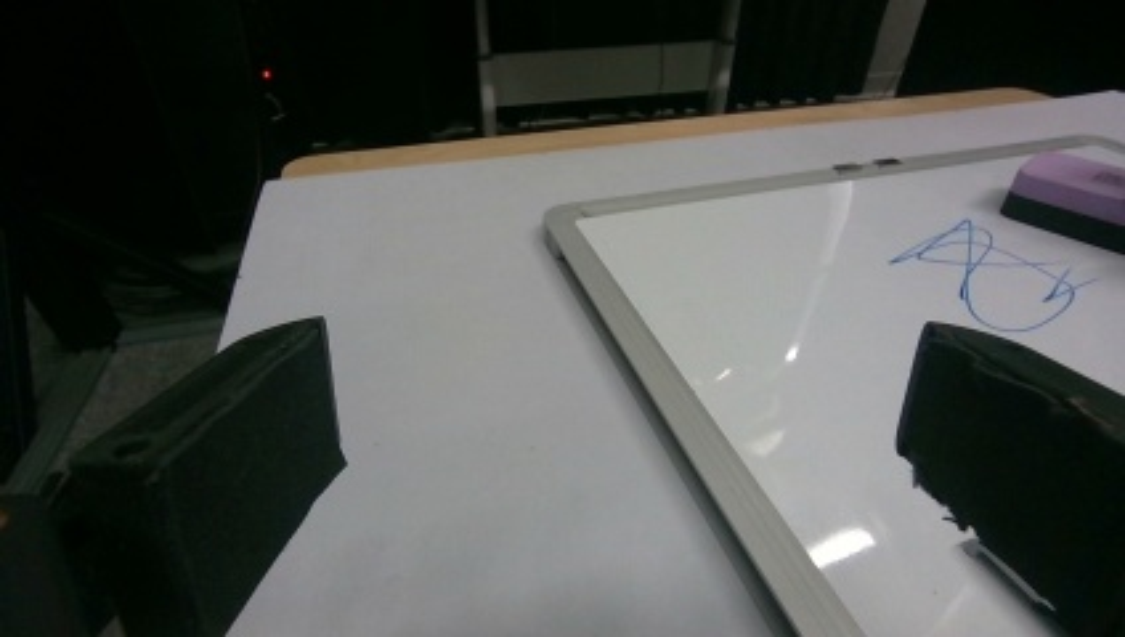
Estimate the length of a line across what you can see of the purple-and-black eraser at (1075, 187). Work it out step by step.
Physical span ≈ 4.6 cm
Endpoints: (1061, 235), (1083, 161)
Span in pixels = √((1083 - 1061)² + (235 - 161)²) = 77 px
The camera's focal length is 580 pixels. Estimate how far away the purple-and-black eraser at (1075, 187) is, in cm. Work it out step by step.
Depth = focal length × physical span / span in pixels = 580 × 4.6 / 77 = 34.6 cm
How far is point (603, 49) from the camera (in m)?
1.737
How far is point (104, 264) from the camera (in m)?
1.315
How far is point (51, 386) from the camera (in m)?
1.173
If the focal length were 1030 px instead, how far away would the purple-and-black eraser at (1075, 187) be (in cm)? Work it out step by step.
Depth = focal length × physical span / span in pixels = 1030 × 4.6 / 77 = 61.5 cm
